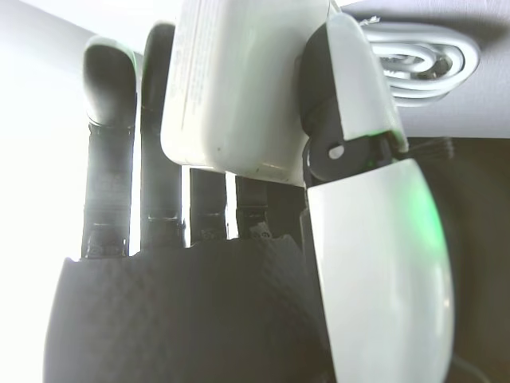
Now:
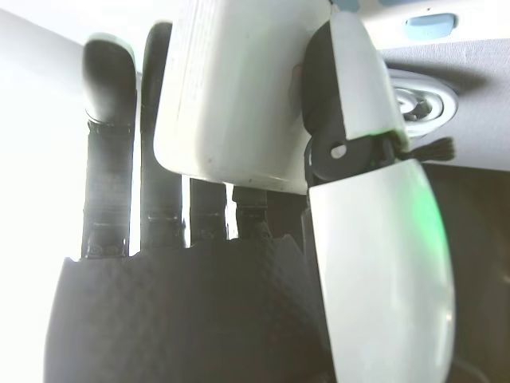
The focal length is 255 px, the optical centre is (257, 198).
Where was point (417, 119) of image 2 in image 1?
[437, 77]
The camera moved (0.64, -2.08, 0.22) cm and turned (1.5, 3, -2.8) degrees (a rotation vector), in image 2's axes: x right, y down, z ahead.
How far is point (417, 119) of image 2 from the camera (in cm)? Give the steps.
In image 1: (437, 77)
Lens distortion: too large to triangulate
Estimated depth: about 21.0 cm
